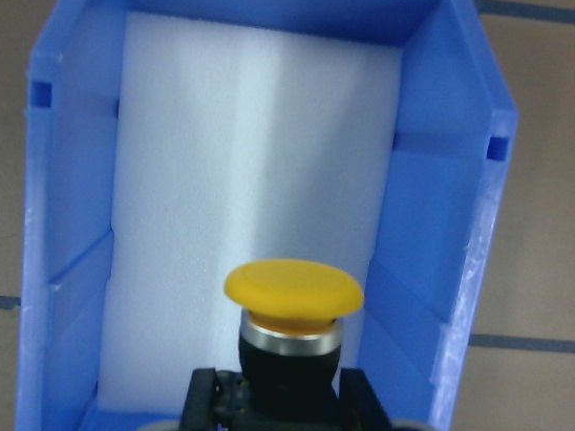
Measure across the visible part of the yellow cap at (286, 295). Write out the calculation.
Actual size ~ 4.2 cm
Opposite edges: (228, 295), (362, 295)
Apparent size = 362 - 228 = 134 px
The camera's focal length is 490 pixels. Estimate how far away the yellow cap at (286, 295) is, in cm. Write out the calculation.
Distance = focal length * actual size / apparent size = 490 * 4.2 / 134 = 15.4 cm
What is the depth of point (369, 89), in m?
0.304
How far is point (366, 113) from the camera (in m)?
0.306
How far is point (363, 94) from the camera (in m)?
0.304
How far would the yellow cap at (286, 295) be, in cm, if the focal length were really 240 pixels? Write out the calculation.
Distance = focal length * actual size / apparent size = 240 * 4.2 / 134 = 7.5 cm
